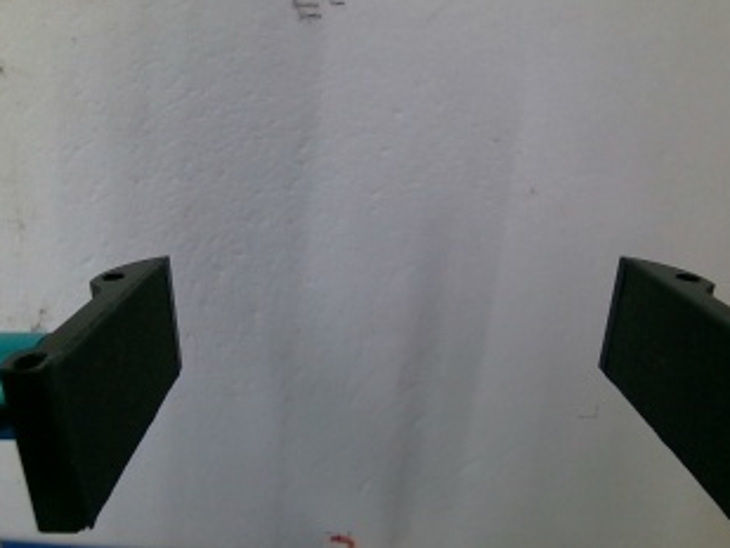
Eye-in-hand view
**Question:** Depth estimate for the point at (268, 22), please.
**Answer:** The point at (268, 22) sits about 15.8 centimetres away.

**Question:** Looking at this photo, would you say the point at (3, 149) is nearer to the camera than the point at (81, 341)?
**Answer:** No.

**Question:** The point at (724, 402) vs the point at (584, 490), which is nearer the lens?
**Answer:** That's the point at (724, 402).

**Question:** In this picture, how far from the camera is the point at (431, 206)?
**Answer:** 16.9 centimetres, roughly.

